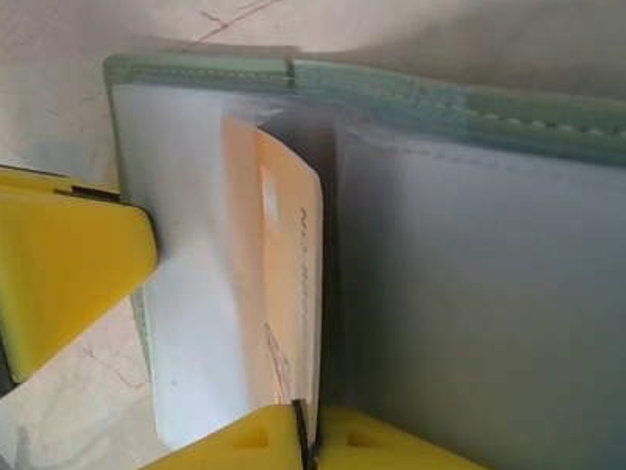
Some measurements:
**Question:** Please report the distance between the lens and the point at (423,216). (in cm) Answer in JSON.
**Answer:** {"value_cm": 9}

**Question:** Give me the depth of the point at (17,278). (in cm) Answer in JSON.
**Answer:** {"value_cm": 11}

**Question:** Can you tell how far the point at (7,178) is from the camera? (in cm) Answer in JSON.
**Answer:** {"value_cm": 15}

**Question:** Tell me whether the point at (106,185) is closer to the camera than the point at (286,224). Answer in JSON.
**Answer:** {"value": false}

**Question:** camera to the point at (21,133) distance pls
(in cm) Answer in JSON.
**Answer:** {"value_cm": 21}

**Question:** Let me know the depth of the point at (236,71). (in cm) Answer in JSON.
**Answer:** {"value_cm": 12}

